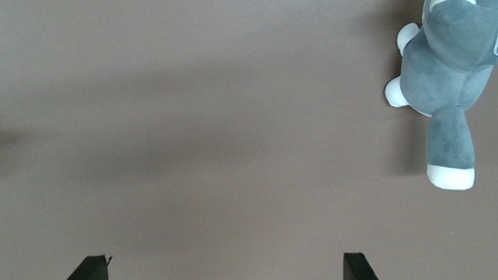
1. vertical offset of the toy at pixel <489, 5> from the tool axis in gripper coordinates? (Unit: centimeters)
13.8 centimeters up
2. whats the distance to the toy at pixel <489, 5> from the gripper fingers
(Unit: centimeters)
36.0 centimeters
